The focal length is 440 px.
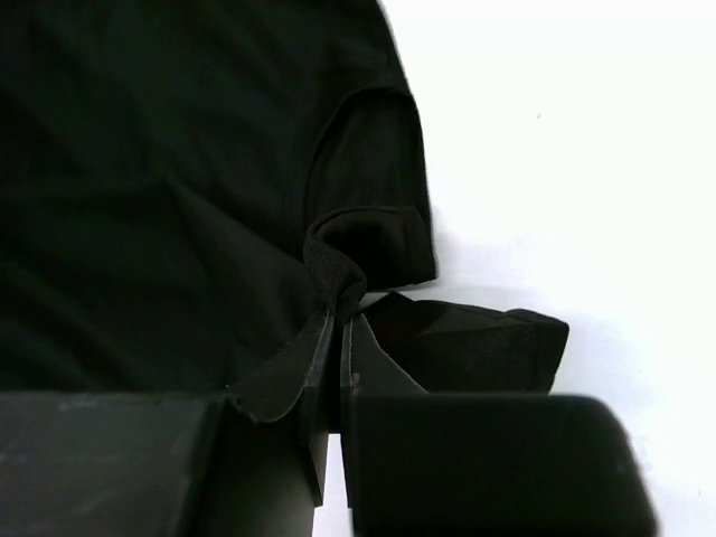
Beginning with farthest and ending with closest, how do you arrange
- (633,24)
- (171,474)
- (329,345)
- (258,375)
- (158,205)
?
(158,205) > (633,24) > (329,345) > (258,375) > (171,474)

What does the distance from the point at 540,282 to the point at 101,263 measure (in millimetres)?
298

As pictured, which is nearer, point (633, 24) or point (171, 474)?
point (171, 474)

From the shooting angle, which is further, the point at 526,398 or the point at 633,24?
the point at 633,24

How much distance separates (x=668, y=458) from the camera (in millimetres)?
273

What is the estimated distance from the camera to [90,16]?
0.293 m

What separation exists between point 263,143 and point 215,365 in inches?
6.08

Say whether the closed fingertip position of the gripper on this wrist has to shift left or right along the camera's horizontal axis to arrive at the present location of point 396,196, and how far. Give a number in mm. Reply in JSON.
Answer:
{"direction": "right", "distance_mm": 31}

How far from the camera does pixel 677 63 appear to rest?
244 millimetres

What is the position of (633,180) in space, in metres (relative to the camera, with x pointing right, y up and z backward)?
(0.162, 0.056, -0.255)

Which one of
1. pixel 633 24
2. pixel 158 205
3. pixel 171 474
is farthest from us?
pixel 158 205

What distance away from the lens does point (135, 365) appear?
30.6cm

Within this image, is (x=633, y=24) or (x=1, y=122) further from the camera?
(x=1, y=122)

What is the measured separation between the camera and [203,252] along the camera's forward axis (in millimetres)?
297

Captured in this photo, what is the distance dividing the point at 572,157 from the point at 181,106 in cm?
25.3

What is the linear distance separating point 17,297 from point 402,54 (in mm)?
312

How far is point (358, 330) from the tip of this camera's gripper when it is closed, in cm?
2.7

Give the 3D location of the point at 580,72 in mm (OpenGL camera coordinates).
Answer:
(128, 117, -251)

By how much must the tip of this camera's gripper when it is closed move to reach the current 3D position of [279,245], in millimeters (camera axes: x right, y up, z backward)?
(-47, 36, -144)

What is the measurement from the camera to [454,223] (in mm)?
270

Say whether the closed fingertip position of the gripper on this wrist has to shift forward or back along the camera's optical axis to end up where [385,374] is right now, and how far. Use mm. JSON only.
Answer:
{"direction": "back", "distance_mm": 59}

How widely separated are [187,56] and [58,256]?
0.551ft

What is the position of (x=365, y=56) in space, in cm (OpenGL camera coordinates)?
(0.4, 14.2, -28.2)

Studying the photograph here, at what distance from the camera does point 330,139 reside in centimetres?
28.7

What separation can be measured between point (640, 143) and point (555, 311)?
10.9 centimetres

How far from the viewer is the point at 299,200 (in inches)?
11.30

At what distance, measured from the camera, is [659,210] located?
25.5 centimetres
